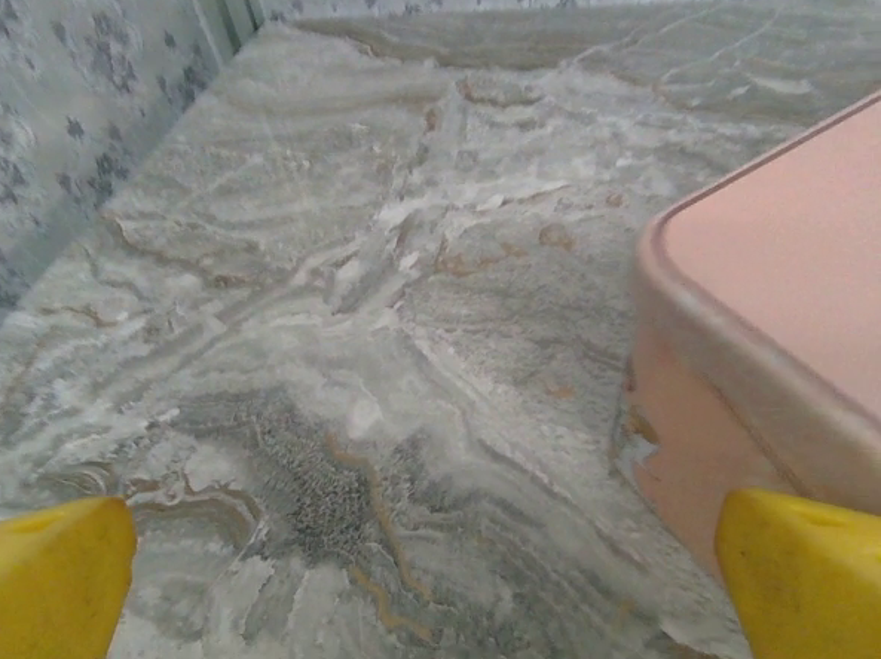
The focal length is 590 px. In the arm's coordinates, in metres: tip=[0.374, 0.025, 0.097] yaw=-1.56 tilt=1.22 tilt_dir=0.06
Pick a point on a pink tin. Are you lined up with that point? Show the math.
Pink tin: pixel (753, 380)
Where the gripper would land if lowered vertically: (457, 653)
Gap right in the picture ≈ 0.056 m
Gap up in the picture ≈ 0.019 m
Picture right, in the arm's axes = (cos(yaw), sin(yaw)) = (cos(-1.56), sin(-1.56)) = (0.011, -1.000)
Picture up, in the arm's axes = (-sin(yaw), cos(yaw)) = (1.000, 0.011)
Move = gap right * picture right + gap up * picture up = 0.056 * (0.011, -1.000) + 0.019 * (1.000, 0.011) = (0.020, -0.056) m
Goal = tip + move = (0.374, 0.025) + (0.020, -0.056) = (0.394, -0.031) m
Distance to move = sqrt(0.020^2 + (-0.056)^2) = 0.059 m
Lined up (within 0.02 m)? 0.059 >= 0.02, so no
